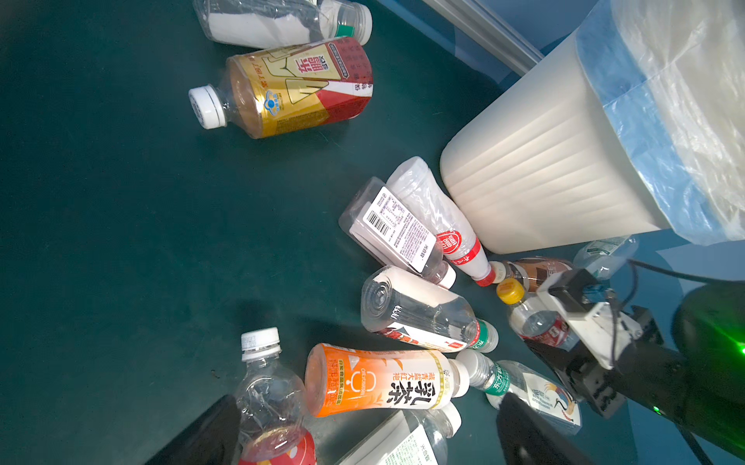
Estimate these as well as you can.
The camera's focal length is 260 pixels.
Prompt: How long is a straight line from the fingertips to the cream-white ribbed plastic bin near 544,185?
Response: 31.7 centimeters

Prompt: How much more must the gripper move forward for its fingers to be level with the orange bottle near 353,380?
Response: 9.5 centimeters

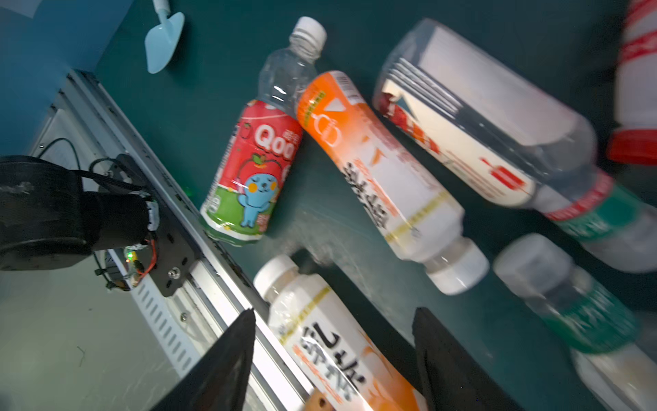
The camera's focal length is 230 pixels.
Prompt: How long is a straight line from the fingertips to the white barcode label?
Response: 16.6 centimeters

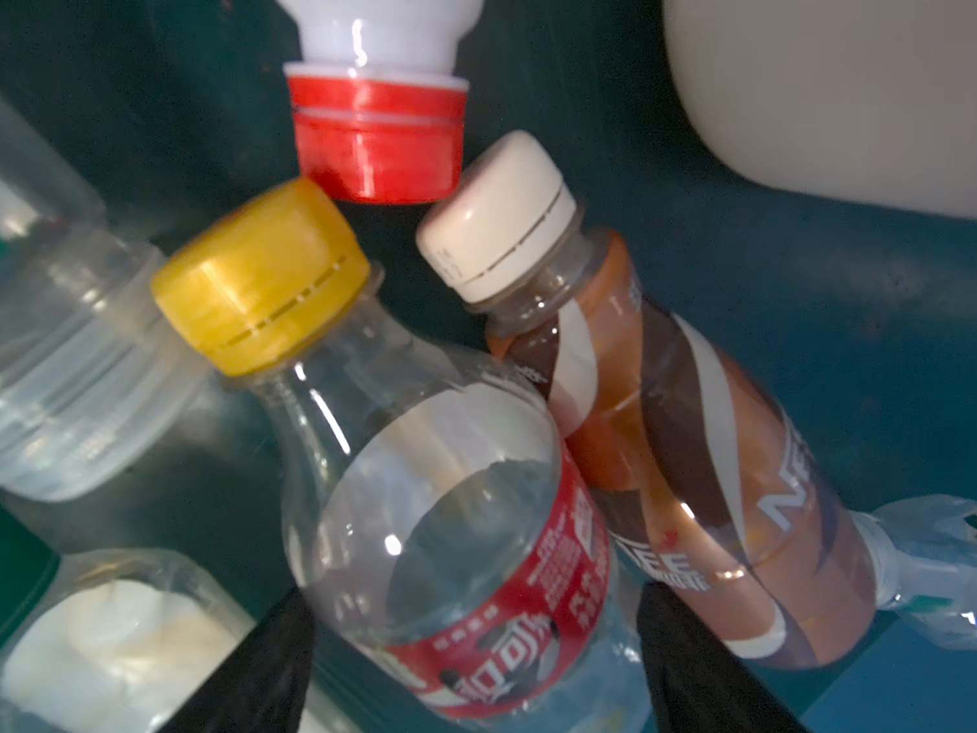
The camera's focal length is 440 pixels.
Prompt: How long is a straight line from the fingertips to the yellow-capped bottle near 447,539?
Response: 3.1 centimeters

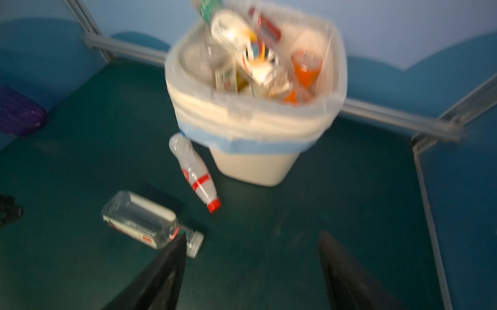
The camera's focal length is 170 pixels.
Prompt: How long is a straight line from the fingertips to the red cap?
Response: 32.8 centimeters

